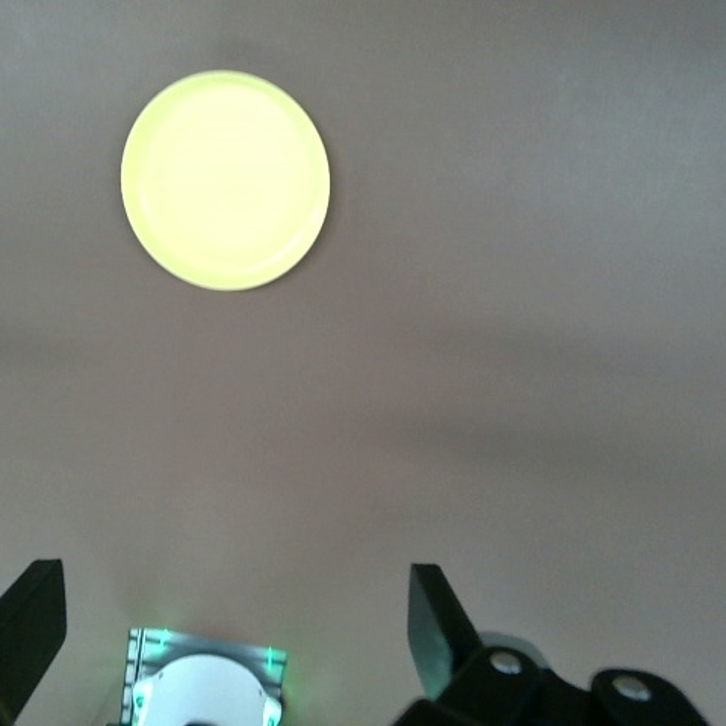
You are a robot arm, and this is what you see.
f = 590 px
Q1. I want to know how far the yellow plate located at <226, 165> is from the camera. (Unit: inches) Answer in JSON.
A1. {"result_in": 20.7}

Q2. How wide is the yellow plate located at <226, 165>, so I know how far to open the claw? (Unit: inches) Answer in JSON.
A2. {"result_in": 7.3}

